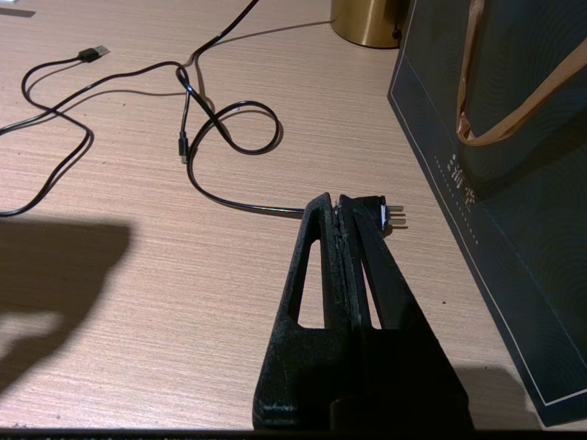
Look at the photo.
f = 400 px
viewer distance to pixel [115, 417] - 9.2 inches
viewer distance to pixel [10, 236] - 12.1 inches
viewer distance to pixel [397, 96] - 15.0 inches
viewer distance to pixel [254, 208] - 12.7 inches
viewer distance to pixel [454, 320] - 10.8 inches
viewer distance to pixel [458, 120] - 10.2 inches
